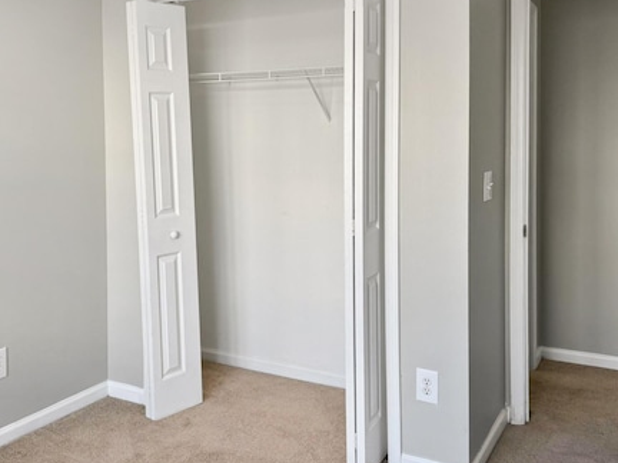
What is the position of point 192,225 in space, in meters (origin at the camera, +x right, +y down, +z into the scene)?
(-0.56, -0.03, 3.48)

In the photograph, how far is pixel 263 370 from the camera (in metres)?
4.08

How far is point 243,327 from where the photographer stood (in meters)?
4.15

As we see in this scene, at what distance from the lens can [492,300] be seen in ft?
10.2

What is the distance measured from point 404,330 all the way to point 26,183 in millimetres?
1700

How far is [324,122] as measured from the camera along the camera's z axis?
379 cm

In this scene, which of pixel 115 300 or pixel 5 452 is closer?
pixel 5 452

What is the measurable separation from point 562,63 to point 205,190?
2.10 m

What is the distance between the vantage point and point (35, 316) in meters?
3.13

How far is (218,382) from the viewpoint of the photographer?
3.89 meters

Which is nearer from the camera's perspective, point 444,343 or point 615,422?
point 444,343

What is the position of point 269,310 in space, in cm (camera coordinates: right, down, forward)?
(-22, 45, 406)

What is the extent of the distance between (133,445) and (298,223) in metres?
1.48

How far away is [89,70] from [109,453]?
1.76 metres

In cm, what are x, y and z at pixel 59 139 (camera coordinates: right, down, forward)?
(-112, -42, 324)

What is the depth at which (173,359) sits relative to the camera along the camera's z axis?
11.2 feet

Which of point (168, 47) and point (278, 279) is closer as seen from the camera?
point (168, 47)

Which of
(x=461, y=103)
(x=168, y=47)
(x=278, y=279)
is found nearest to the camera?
(x=461, y=103)

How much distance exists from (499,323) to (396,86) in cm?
118

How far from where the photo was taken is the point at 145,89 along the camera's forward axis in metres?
3.21

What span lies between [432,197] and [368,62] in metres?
0.54

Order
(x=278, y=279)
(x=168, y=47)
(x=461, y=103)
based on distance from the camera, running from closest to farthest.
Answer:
(x=461, y=103) → (x=168, y=47) → (x=278, y=279)

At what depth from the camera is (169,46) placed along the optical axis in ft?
10.9
